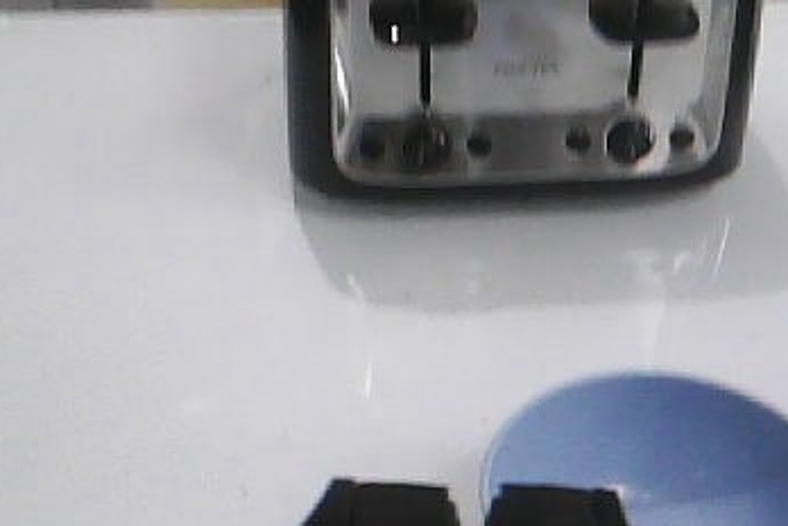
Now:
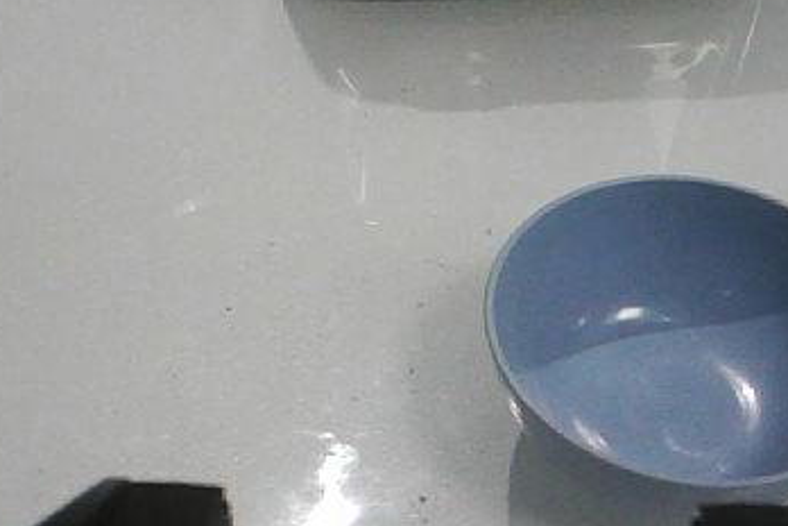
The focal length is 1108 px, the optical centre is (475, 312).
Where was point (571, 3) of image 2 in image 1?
[559, 221]
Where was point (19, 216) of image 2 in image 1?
[54, 412]
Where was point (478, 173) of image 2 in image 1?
[475, 369]
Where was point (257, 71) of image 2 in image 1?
[275, 282]
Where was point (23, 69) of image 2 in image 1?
[64, 282]
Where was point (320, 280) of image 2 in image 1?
[329, 466]
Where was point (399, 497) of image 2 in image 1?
out of view
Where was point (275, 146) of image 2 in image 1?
[290, 347]
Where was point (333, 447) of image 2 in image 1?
out of view
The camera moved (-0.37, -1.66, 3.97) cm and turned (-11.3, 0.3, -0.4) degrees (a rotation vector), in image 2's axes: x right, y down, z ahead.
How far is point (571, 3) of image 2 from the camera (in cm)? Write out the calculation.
Same point in image 1: (559, 221)
Lens distortion: small
With the camera's turn undone = (559, 221) rotated by (11.3, -0.3, 0.4) degrees = (558, -5)
Disparity in x = 558 - 571 = -13 px
Pixels from centre = 558 - 475 = 83 px
Depth = (focal length * move right - pixels from centre * move ahead) / disparity = (1108 * (-0.37) - 83 * 3.97) / (-13) = (-409.96 - 329.51) / (-13) = -739.47 / (-13) = 56.9 cm
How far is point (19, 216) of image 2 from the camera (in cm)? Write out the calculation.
Same point in image 1: (54, 412)
Lens distortion: small
With the camera's turn undone = (54, 412) rotated by (11.3, -0.3, 0.4) degrees = (47, 190)
Disparity in x = 47 - 19 = 28 px
Pixels from centre = 47 - 475 = -428 px
Depth = (focal length * move right - pixels from centre * move ahead) / disparity = (1108 * (-0.37) - (-428) * 3.97) / 28 = (-409.96 - (-1699.16)) / 28 = 1289.2 / 28 = 46.0 cm
